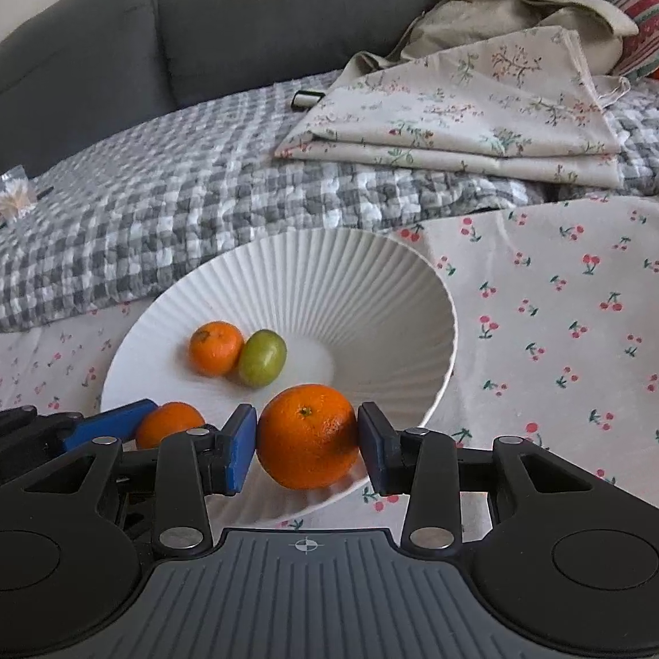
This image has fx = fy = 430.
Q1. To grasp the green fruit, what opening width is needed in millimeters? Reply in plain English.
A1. Somewhere near 27 millimeters.

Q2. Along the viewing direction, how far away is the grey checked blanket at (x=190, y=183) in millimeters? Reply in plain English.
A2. Maybe 404 millimeters.

